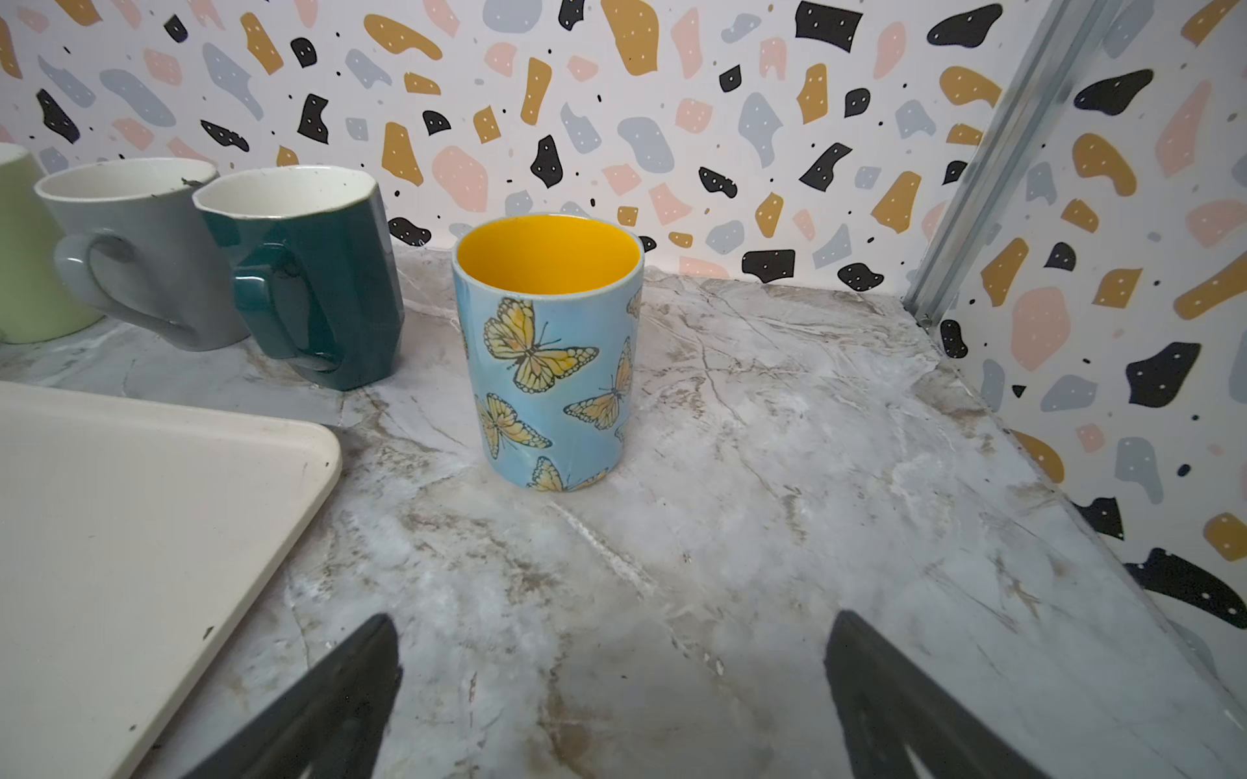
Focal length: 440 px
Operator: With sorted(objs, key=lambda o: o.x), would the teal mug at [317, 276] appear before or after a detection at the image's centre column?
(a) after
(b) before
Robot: b
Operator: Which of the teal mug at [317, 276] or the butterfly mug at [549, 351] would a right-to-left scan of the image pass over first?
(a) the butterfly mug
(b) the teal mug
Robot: a
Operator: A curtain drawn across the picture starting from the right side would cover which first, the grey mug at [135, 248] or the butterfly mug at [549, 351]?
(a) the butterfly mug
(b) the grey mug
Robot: a
